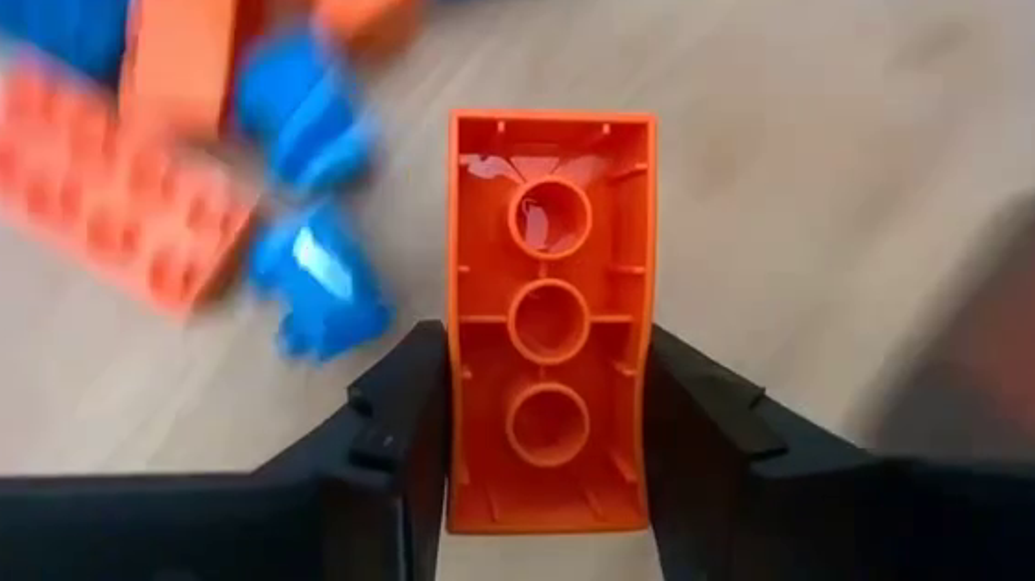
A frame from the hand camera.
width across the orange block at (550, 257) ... 0.031 m
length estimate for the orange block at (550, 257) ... 0.066 m
